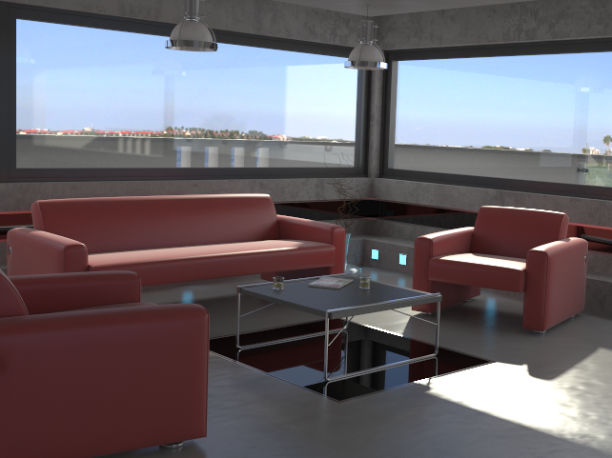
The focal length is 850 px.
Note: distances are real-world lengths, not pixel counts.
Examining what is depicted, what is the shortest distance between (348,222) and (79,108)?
3378mm

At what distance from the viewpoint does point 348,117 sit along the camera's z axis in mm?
9777

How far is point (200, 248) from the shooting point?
6.90 meters

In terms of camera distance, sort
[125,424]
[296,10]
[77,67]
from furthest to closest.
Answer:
[296,10], [77,67], [125,424]

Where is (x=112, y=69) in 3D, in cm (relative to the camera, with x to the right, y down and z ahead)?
(-177, -147, 789)

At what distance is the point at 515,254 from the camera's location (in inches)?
283

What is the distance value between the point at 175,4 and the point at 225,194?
6.20 ft

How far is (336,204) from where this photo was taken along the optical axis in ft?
31.5

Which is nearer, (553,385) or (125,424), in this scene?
(125,424)

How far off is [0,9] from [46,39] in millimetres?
461

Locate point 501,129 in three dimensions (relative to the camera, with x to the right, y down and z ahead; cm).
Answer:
(204, -103, 864)

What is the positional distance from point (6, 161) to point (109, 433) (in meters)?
4.11

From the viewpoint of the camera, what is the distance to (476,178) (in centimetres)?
887

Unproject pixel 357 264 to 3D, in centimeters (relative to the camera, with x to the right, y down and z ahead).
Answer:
(57, 40, 948)

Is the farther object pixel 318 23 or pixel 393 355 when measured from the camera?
pixel 318 23

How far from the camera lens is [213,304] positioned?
287 inches

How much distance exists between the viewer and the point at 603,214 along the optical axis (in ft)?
24.8

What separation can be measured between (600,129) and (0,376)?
19.6 feet

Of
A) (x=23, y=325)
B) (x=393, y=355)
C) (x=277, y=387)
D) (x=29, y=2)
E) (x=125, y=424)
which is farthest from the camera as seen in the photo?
(x=29, y=2)

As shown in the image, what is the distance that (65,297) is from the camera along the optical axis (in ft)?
15.4

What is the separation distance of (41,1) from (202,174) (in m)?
2.23

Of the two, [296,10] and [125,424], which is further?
[296,10]

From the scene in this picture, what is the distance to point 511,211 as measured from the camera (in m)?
7.34
